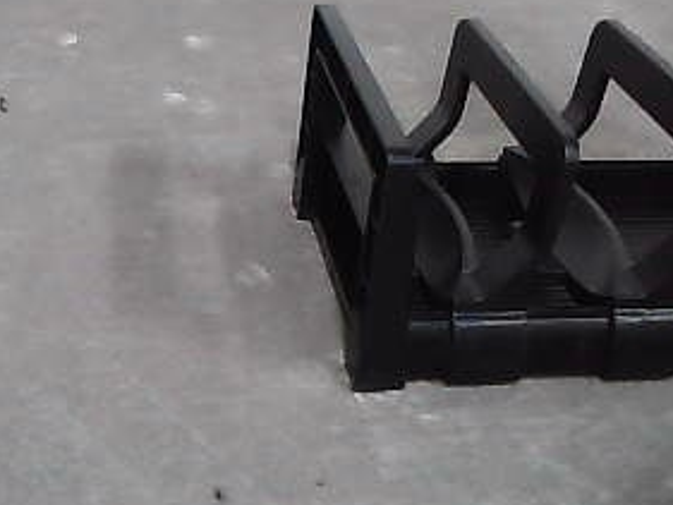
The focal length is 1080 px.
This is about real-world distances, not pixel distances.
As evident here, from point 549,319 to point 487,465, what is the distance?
5.6cm

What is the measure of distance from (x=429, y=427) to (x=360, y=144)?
0.283ft

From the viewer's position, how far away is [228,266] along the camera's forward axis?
0.386 meters

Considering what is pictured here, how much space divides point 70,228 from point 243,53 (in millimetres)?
192

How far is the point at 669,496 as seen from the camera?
12.14 inches

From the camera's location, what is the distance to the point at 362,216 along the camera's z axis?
331 mm

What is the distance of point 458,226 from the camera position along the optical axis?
0.369 meters

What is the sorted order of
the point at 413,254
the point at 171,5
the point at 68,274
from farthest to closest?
the point at 171,5, the point at 68,274, the point at 413,254

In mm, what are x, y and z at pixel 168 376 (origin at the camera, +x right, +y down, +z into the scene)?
(-51, 38, 329)

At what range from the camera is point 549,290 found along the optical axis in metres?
0.373

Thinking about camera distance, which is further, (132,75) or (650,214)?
(132,75)

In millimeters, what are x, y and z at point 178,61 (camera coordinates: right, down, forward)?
(-78, -95, 543)

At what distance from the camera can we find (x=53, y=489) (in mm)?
282

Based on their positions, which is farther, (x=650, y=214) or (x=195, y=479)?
(x=650, y=214)

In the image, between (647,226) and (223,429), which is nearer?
(223,429)

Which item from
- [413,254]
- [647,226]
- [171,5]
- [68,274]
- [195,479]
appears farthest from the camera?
[171,5]

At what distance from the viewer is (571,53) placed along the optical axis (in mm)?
603

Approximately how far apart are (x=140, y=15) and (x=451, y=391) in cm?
33.5

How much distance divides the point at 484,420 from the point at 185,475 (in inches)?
3.69

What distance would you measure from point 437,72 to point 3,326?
294 millimetres

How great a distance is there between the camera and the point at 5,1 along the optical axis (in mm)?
590

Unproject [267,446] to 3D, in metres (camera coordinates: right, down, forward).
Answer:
(-0.020, 0.055, 0.307)

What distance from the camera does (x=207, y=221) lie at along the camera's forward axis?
41.1cm
